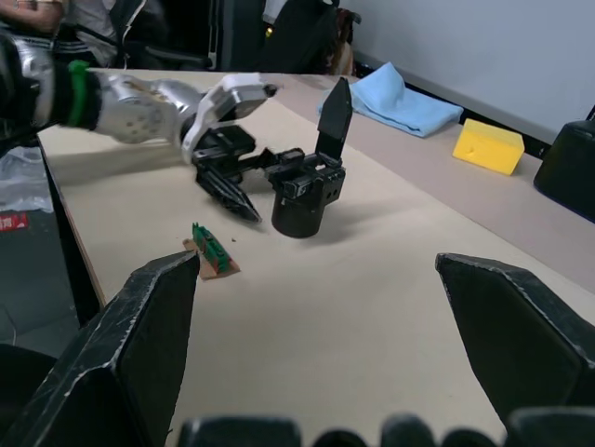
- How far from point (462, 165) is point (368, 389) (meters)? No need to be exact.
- Around 0.47 m
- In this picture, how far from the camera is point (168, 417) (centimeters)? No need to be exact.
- Around 7 cm
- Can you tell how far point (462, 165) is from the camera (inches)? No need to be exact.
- Around 23 in
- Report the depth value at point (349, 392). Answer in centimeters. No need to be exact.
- Around 21 cm
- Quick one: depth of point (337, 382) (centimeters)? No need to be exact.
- Around 22 cm
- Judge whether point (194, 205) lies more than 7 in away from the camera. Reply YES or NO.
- YES
